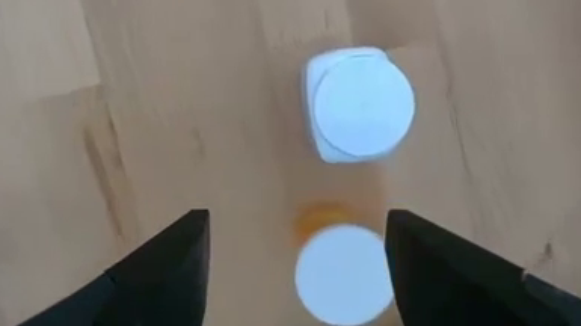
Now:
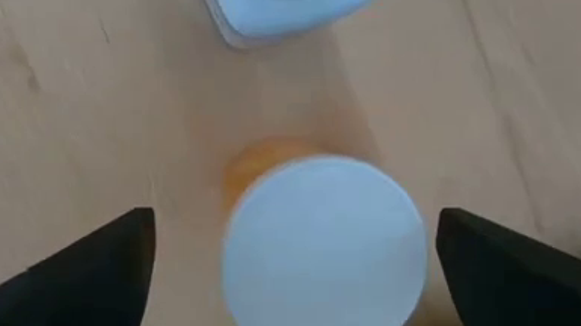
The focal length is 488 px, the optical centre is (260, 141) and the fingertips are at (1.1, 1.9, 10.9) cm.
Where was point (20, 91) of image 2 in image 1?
[193, 154]
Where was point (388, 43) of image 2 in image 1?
[410, 158]
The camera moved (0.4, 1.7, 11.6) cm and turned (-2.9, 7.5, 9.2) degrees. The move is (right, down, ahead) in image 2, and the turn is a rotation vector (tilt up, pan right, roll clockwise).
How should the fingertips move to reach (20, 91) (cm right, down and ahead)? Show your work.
Match in image 1: (193, 154)
Lens distortion: small
Corrected for the turn = (193, 154) rotated by (2.9, -7.5, -9.2) degrees = (128, 145)
Parallax in x = 128 - 20 = 108 px
Pixels from centre = 128 - 260 = -132 px
Depth = (focal length × move right - pixels from centre × move ahead) / parallax = (488 × 0.4 - (-132) × 11.6) / 108 = (195.2 - (-1531.2)) / 108 = 1726.4 / 108 = 16.0 cm
Right of the camera = (x - centre x) × depth / focal length = (20 - 260) × 16.0 / 488 = -7.9 cm
Down from the camera = (y - centre y) × depth / focal length = (91 - 141) × 16.0 / 488 = -1.6 cm
Offset = (right, down, depth) - fingertips = (-7.9, -1.6, 16.0) - (1.1, 1.9, 10.9) = (-9.0, -3.5, 5.1) cm
Between the fingers? no
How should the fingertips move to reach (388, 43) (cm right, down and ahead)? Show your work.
Match in image 1: (410, 158)
Lens distortion: small
Corrected for the turn = (410, 158) rotated by (2.9, -7.5, -9.2) degrees = (342, 115)
Parallax in y = 115 - 43 = 72 px
Pixels from centre = 115 - 141 = -26 px
Depth = (focal length × move down - pixels from centre × move ahead) / parallax = (488 × 1.7 - (-26) × 11.6) / 72 = (829.6 - (-301.6)) / 72 = 1131.2 / 72 = 15.7 cm
Right of the camera = (x - centre x) × depth / focal length = (388 - 260) × 15.7 / 488 = 4.1 cm
Down from the camera = (y - centre y) × depth / focal length = (43 - 141) × 15.7 / 488 = -3.2 cm
Offset = (right, down, depth) - fingertips = (4.1, -3.2, 15.7) - (1.1, 1.9, 10.9) = (3.0, -5.1, 4.8) cm
Between the fingers? no
